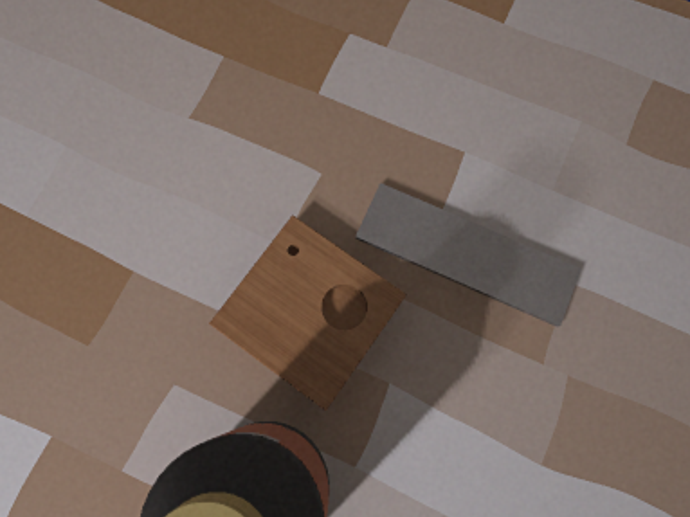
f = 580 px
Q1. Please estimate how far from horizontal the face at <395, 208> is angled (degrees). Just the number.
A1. 0

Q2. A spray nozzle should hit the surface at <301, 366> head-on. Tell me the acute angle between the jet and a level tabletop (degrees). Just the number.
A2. 90

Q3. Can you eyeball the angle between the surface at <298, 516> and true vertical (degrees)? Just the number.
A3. 32

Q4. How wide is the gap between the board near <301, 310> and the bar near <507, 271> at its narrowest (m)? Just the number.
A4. 0.010

